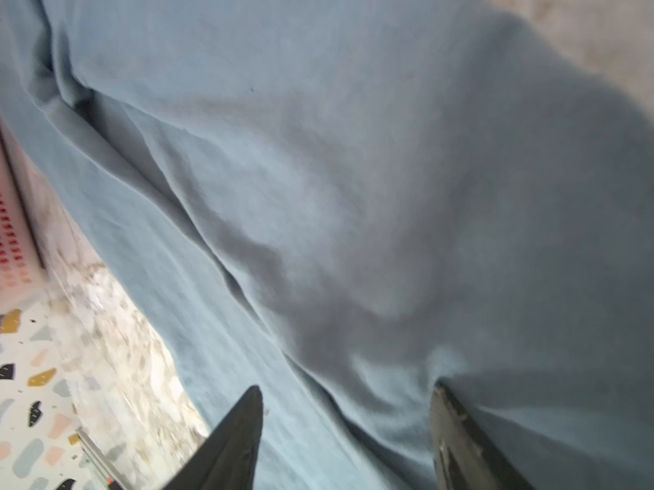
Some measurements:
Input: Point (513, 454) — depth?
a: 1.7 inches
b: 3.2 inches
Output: b: 3.2 inches
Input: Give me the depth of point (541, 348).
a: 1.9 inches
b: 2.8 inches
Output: b: 2.8 inches
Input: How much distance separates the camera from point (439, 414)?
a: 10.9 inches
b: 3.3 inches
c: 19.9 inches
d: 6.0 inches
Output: b: 3.3 inches
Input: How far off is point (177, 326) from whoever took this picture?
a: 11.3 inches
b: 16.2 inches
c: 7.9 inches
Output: c: 7.9 inches
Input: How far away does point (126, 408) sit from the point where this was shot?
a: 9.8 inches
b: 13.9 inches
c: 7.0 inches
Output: b: 13.9 inches
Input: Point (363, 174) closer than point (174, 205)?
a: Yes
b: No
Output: a: Yes
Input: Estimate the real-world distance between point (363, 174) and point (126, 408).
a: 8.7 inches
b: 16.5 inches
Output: b: 16.5 inches
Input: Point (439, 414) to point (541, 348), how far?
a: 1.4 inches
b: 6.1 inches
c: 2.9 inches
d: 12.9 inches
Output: a: 1.4 inches
